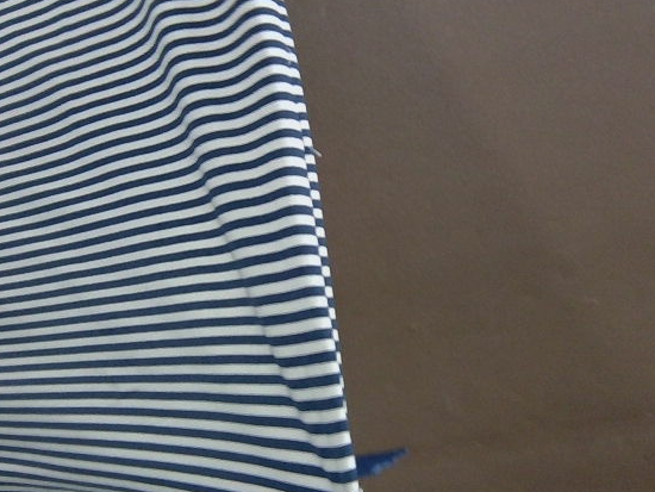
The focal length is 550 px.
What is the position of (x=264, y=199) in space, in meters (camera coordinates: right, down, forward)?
(-0.021, -0.015, 0.182)

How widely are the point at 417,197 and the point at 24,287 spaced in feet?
0.531

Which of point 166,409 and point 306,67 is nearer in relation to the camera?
point 166,409

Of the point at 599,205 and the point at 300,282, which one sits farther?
the point at 599,205

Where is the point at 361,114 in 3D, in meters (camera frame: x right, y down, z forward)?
(0.014, -0.056, 0.237)

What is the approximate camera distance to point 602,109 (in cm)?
22.7

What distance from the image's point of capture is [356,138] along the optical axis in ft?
0.779

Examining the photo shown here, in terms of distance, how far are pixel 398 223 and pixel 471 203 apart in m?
0.031

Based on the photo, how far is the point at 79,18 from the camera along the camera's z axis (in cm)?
21.8

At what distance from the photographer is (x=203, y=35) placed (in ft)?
0.648

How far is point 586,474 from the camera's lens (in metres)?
0.234

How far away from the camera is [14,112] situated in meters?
0.218

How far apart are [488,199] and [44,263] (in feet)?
0.591

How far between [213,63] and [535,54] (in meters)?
0.131

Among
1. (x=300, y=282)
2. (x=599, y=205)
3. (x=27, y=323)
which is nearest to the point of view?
(x=300, y=282)

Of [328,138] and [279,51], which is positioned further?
[328,138]

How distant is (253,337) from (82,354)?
2.59 inches

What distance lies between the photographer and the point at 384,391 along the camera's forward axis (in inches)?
9.48

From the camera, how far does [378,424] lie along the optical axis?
24.2 centimetres

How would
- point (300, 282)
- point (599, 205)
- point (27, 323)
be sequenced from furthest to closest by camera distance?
point (599, 205) → point (27, 323) → point (300, 282)

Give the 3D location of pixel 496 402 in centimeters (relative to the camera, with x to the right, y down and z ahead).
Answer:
(7.2, 6.7, 23.7)

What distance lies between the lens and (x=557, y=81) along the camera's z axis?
0.750 ft

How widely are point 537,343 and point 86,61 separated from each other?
0.712 ft
